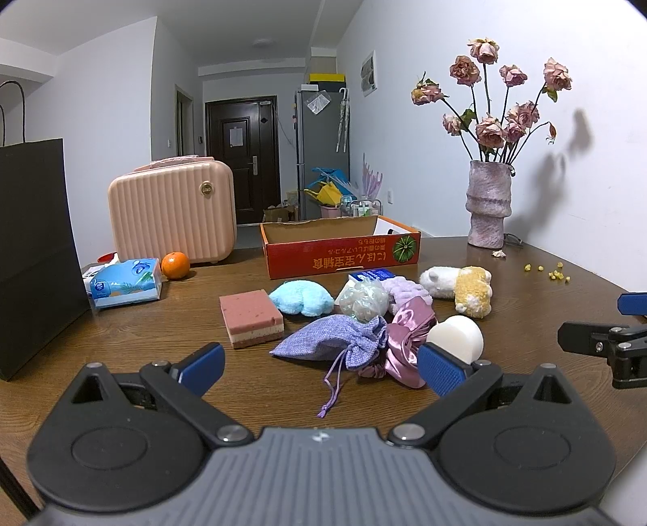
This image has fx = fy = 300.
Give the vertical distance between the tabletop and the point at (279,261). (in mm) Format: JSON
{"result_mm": 38}
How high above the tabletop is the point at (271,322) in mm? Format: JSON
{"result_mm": 28}
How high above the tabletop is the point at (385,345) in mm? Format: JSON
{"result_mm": 41}
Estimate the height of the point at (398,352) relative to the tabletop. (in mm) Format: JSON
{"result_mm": 41}
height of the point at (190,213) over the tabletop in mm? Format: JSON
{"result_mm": 130}
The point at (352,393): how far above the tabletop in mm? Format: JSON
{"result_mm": 0}
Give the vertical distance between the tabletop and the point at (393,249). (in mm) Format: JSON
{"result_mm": 41}
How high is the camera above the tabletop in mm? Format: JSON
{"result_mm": 212}
